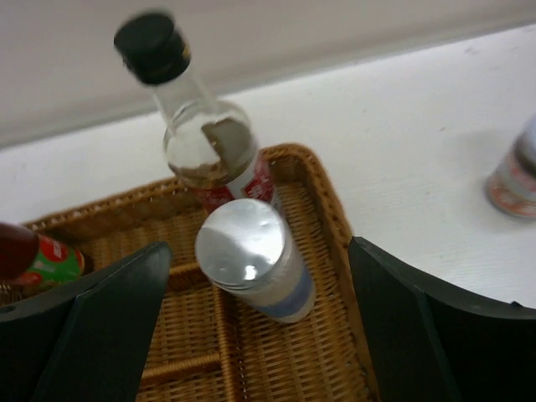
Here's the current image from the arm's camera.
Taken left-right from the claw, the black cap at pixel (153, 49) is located 1.8 in to the left.
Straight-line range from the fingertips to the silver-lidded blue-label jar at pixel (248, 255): 2.0 in.
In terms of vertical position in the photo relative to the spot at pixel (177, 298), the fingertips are further up.
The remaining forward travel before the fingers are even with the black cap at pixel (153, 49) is 2.7 in.
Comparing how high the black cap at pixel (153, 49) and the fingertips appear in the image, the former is higher.
